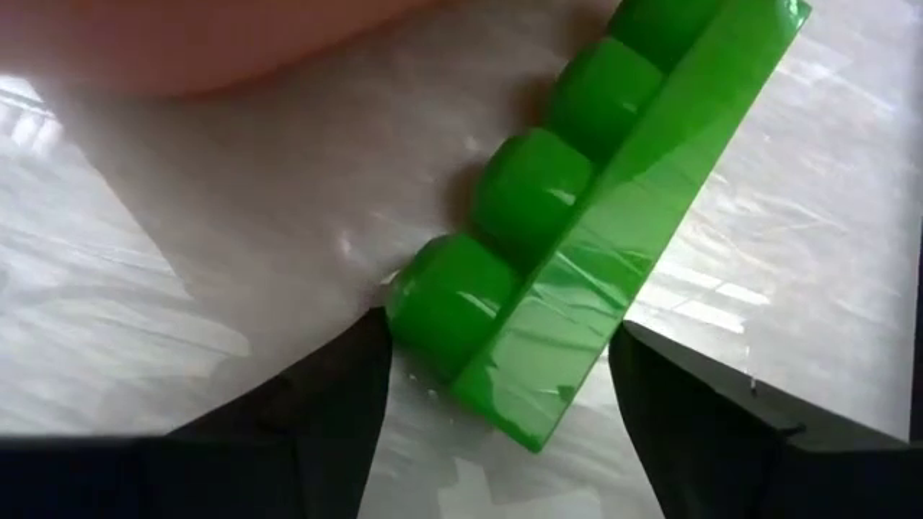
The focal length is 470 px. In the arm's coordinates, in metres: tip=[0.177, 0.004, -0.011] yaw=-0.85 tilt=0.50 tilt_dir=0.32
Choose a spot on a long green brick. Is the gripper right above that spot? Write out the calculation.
Long green brick: pixel (590, 216)
Where the gripper would land: (508, 340)
Error right in the image ≈ 0.011 m
Error up in the image ≈ 0.026 m
Image right, in the arm's axes = (cos(yaw), sin(yaw)) = (cos(-0.85), sin(-0.85)) = (0.660, -0.751)
Image up, in the arm's axes = (-sin(yaw), cos(yaw)) = (0.751, 0.660)
Move = error right × image right + error up × image up = 0.011 × (0.660, -0.751) + 0.026 × (0.751, 0.660) = (0.027, 0.009) m
Goal = tip + move = (0.177, 0.004) + (0.027, 0.009) = (0.204, 0.013) m
Length of the move = √(0.027² + 0.009²) = 0.028 m
Lined up (within 0.02 m)? 0.028 ≥ 0.02, so no
